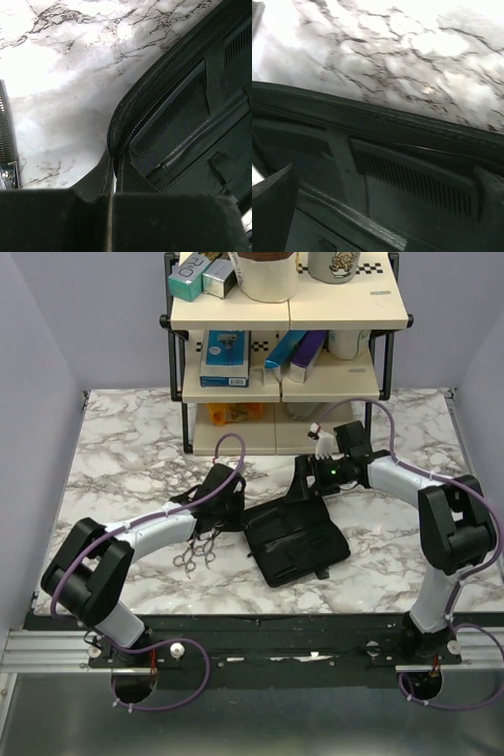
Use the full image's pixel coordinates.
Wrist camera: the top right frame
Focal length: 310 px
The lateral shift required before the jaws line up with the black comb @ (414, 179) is 16 mm to the right.
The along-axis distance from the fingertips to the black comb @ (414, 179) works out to 11 mm.
